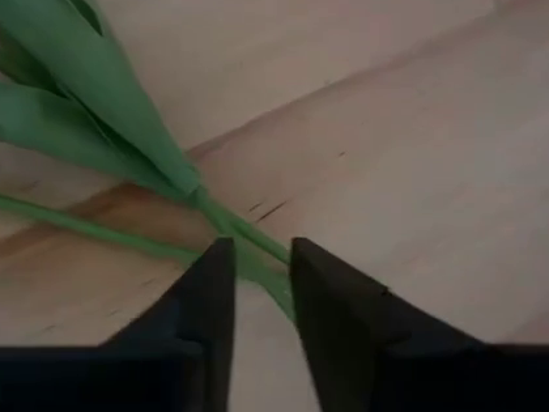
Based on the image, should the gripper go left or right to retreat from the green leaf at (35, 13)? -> Right.
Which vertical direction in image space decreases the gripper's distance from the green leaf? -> Up.
